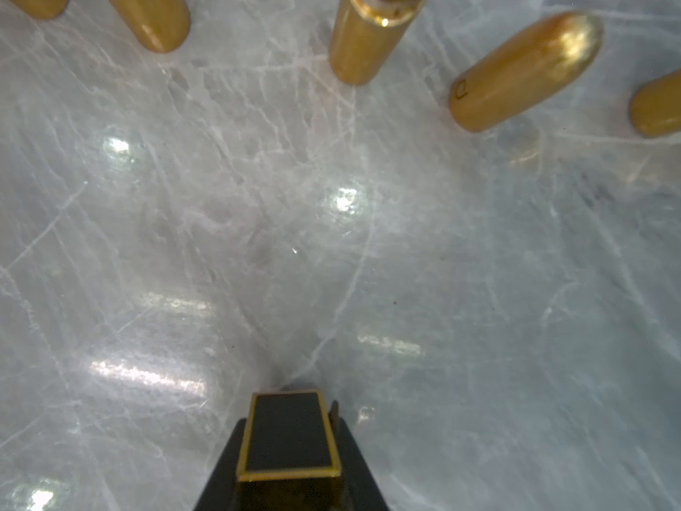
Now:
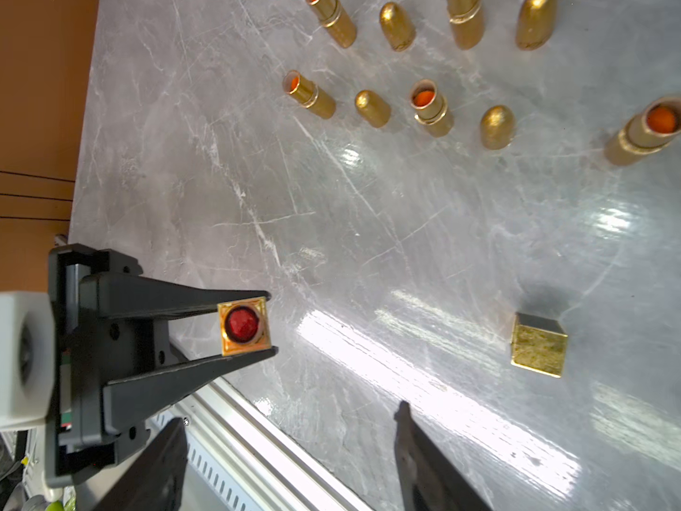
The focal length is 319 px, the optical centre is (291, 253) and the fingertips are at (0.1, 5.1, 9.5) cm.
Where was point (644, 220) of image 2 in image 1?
[392, 177]
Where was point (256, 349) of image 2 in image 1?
out of view
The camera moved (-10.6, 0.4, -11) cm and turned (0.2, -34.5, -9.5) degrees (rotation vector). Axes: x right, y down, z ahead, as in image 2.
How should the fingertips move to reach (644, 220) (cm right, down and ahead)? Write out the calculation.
In image 1: (392, 177)
Lens distortion: small
With the camera's turn undone = (392, 177) rotated by (-0.2, 34.5, 9.5) degrees = (722, 185)
Parallax in x = 722 - 644 = 78 px
Pixels from centre = 722 - 291 = 431 px
Depth = (focal length * move right - pixels from centre * move ahead) / parallax = (319 * (-10.6) - 431 * (-11)) / 78 = (-3381.4 - (-4741)) / 78 = 1359.6 / 78 = 17.4 cm
Right of the camera: about 19.4 cm
Down from the camera: about -1.7 cm
Offset = (right, down, depth) - fingertips = (19.4, -1.7, 17.4) - (0.1, 5.1, 9.5) = (19.3, -6.8, 7.9) cm
Between the fingers? no
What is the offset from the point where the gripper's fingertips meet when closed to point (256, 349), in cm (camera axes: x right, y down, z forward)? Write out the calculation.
In image 1: out of view, so can't triangulate
Depth by eye: about 15.4 cm
Right of the camera: about -1.7 cm
Down from the camera: about 4.3 cm
Offset = (right, down, depth) - fingertips = (-1.7, 4.3, 15.4) - (0.1, 5.1, 9.5) = (-1.8, -0.8, 5.9) cm
Between the fingers? no
